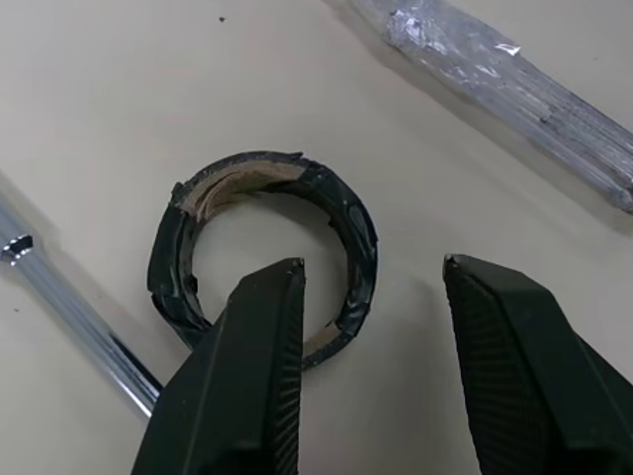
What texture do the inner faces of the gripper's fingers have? Ridged
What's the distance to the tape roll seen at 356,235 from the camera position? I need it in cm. About 11.0 cm from the camera.
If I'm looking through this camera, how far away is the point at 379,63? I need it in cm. 14.0 cm.
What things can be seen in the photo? A black and brown ring, a shiny metal rod, a clear plastic-wrapped bundle and two black gripper fingers on a pale surface.
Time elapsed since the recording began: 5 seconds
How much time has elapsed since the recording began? 5 seconds
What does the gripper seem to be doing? Reaching to grasp a ring
